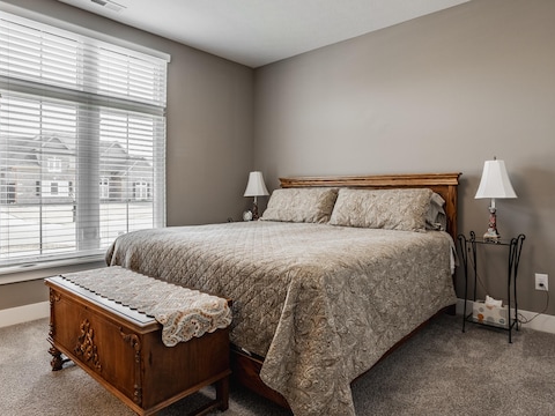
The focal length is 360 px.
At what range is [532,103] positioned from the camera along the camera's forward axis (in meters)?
2.62

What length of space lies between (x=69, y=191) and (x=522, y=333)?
365cm

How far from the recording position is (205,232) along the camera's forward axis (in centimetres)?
262

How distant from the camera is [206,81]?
4030 millimetres

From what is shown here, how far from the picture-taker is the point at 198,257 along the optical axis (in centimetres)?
196

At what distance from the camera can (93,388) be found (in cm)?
185

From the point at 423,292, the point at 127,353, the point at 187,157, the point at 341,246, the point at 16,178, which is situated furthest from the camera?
the point at 187,157

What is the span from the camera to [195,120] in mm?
3949

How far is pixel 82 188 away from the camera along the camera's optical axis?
3.13 metres

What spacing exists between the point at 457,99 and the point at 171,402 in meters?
2.96

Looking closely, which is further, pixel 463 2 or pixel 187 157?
pixel 187 157

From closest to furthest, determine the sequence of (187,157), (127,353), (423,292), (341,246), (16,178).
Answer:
(127,353)
(341,246)
(423,292)
(16,178)
(187,157)

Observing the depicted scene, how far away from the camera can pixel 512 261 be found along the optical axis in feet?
8.90

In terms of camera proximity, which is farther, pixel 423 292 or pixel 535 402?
pixel 423 292

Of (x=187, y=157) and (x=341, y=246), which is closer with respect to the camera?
(x=341, y=246)

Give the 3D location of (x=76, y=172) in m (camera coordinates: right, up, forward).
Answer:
(-1.69, 0.30, 3.09)

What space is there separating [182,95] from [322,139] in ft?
5.07

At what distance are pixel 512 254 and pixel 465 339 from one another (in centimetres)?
75

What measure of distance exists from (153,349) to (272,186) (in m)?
3.13

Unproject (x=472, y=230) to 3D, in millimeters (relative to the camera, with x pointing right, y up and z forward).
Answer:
(1573, -182, 2916)

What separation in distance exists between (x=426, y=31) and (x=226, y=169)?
8.03 ft

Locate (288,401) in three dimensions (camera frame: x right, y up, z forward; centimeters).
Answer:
(4, -77, 145)

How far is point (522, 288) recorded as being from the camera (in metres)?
2.70
